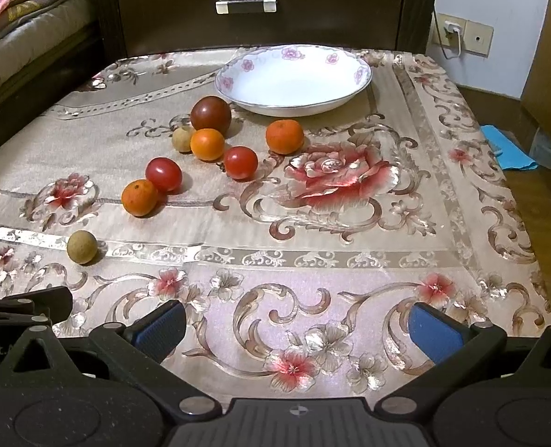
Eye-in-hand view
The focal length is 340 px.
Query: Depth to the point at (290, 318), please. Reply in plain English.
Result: Somewhere near 20.2cm.
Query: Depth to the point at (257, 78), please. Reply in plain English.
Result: Somewhere near 40.6cm.
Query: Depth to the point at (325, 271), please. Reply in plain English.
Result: Somewhere near 22.3cm.
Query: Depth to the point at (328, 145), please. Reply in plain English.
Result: Somewhere near 31.6cm.
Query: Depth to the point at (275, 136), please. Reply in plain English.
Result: Somewhere near 29.8cm.
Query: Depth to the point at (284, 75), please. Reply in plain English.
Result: Somewhere near 41.1cm.
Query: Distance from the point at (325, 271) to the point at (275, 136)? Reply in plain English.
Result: Looks like 13.7cm.
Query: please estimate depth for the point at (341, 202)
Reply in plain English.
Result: 26.5cm, roughly.
